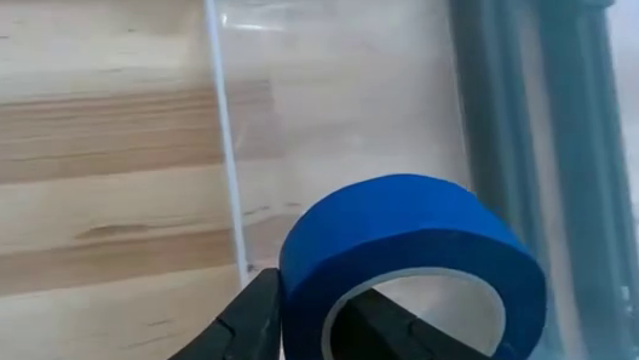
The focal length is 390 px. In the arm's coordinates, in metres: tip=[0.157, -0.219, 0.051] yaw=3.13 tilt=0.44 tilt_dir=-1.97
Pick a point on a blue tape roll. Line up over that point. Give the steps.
Blue tape roll: at (399, 222)
Going straight down, the gripper lands at: (268, 264)
Offset right in the image ≈ 0.012 m
Offset up in the image ≈ 0.016 m
Image right, in the arm's axes = (cos(yaw), sin(yaw)) = (cos(3.13), sin(3.13)) = (-1.000, 0.012)
Image up, in the arm's axes = (-sin(yaw), cos(yaw)) = (-0.012, -1.000)
Move = offset right × image right + offset up × image up = 0.012 × (-1.000, 0.012) + 0.016 × (-0.012, -1.000) = (-0.012, -0.016) m
New position = tip + move = (0.157, -0.219) + (-0.012, -0.016) = (0.145, -0.235) m
Length of the move = √((-0.012)² + (-0.016)²) = 0.02000 m
Lined up to begin with (within 0.02 m)? 0.02000 ≥ 0.02, so no
